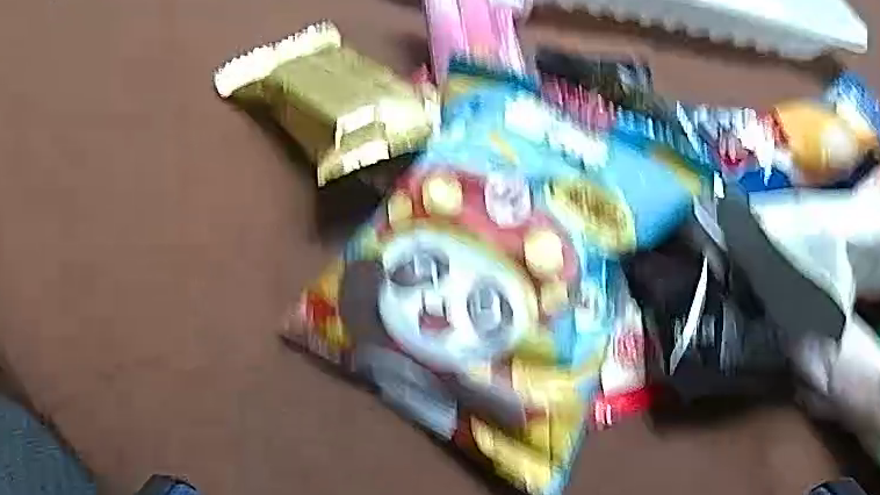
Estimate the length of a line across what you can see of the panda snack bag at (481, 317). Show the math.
Physical size ≈ 10.5 cm
Endpoints: (415, 421), (600, 132)
Size in pixels = √((600 − 415)² + (421 − 132)²) = 343 px
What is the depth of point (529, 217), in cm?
20.8
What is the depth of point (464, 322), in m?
0.197
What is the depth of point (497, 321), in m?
0.198
